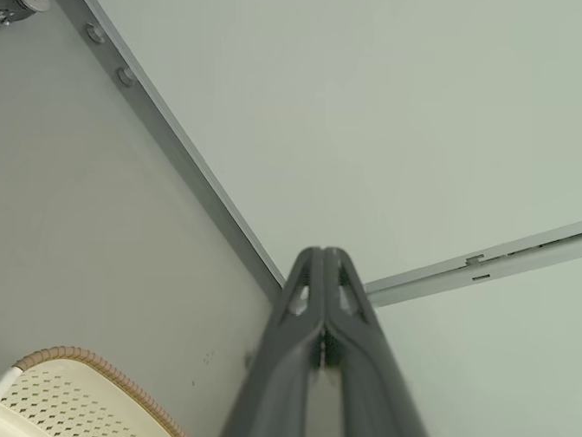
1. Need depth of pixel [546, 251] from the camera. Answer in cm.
83.9 centimetres
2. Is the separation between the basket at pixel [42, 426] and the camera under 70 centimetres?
yes
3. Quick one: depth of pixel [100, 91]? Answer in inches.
33.1 inches
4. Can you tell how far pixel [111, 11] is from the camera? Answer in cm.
76.9 centimetres
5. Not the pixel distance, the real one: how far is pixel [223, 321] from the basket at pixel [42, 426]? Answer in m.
0.449 metres
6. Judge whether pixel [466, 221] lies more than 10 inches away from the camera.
yes
